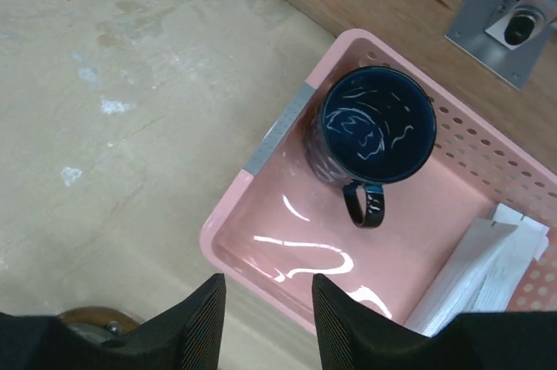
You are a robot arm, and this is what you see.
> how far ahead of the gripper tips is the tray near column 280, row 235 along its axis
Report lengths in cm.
Around 13.7 centimetres.
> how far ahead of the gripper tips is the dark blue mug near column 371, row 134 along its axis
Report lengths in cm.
Around 20.6 centimetres.
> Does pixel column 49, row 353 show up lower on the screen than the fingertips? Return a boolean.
True.
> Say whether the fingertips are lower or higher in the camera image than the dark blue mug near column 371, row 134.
Lower.
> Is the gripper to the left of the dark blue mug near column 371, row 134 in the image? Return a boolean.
True
